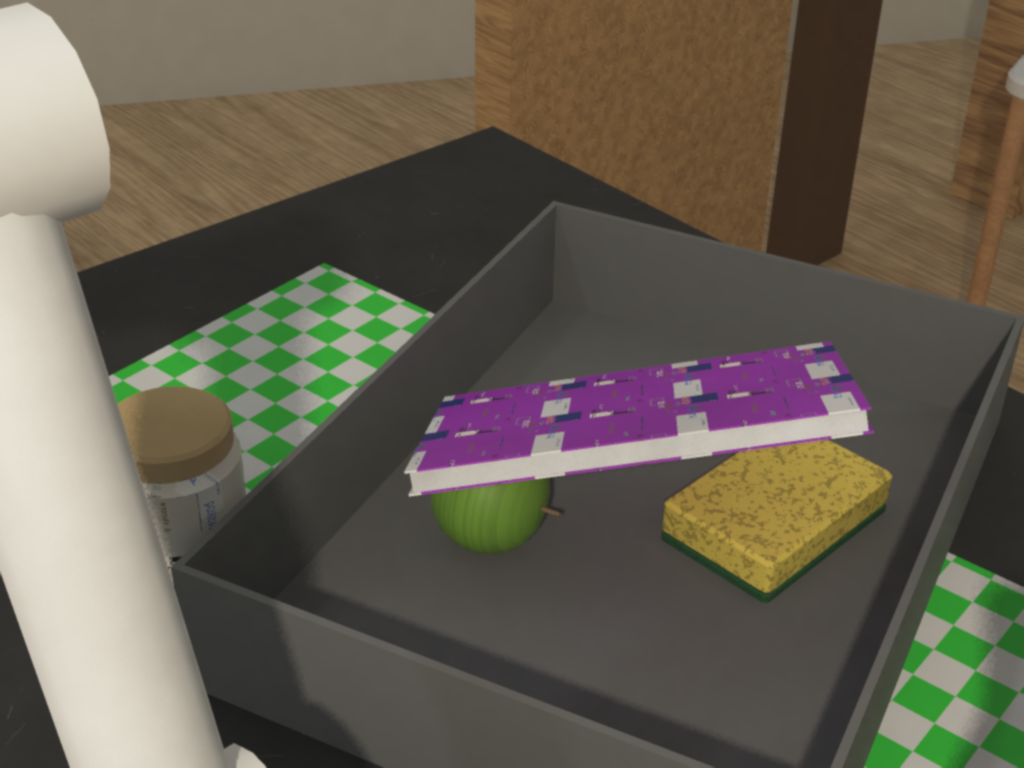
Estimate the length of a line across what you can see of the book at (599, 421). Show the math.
Actual size: about 20.8 cm
Endpoints: (418, 446), (857, 386)
Size in pixels = sqrt((857 - 418)^2 + (446 - 386)^2) = 443 px
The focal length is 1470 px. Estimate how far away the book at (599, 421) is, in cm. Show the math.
Distance = focal length * actual size / size in pixels = 1470 * 20.8 / 443 = 69.0 cm
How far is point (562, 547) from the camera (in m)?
0.783
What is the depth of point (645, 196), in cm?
203.5
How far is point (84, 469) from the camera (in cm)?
42.6
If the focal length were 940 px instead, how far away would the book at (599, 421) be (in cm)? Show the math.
Distance = focal length * actual size / size in pixels = 940 * 20.8 / 443 = 44.1 cm
